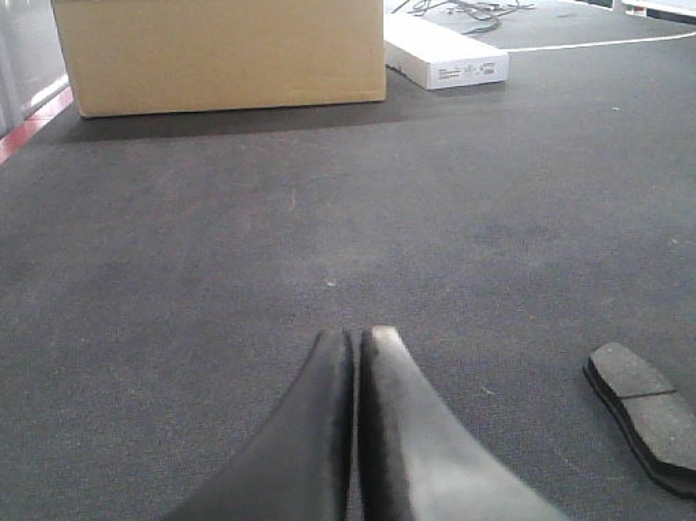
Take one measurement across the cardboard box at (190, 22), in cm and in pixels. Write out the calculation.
Actual size: about 45.4 cm
Edge pixels: (57, 29), (382, 12)
Apparent size = sqrt((382 - 57)^2 + (29 - 12)^2) = 325 px
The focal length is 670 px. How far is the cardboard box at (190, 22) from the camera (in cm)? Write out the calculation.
Distance from the camera = focal length * actual size / apparent size = 670 * 45.4 / 325 = 93.6 cm
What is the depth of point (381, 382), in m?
0.100
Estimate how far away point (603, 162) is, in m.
0.728
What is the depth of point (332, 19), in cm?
96.9
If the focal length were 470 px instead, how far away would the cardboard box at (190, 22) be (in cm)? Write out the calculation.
Distance from the camera = focal length * actual size / apparent size = 470 * 45.4 / 325 = 65.7 cm
